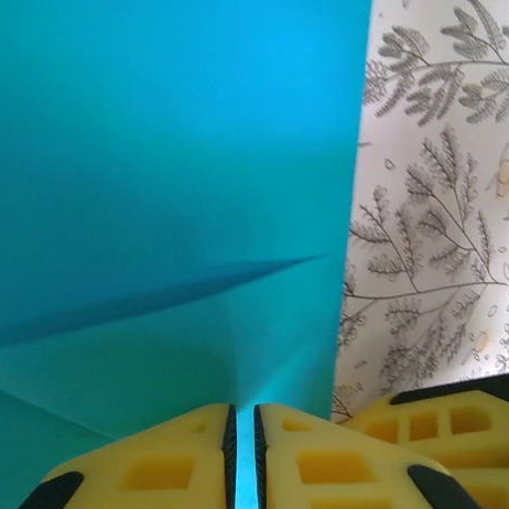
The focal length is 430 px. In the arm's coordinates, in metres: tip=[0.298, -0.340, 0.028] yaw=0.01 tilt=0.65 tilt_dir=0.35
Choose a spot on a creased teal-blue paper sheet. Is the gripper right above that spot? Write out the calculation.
Creased teal-blue paper sheet: pixel (117, 179)
Where the gripper would land: (219, 400)
Error right in the picture: about -0.020 m
Error up in the picture: about 0.053 m
Picture right, in the arm's axes = (cos(yaw), sin(yaw)) = (cos(0.01), sin(0.01)) = (1.000, 0.010)
Picture up, in the arm's axes = (-sin(yaw), cos(yaw)) = (-0.010, 1.000)
Move = error right * picture right + error up * picture up = -0.020 * (1.000, 0.010) + 0.053 * (-0.010, 1.000) = (-0.021, 0.053) m
New position = tip + move = (0.298, -0.340) + (-0.021, 0.053) = (0.277, -0.287) m
Distance to move = sqrt((-0.021)^2 + 0.053^2) = 0.057 m
Lined up (within 0.02 m)? 0.057 >= 0.02, so no
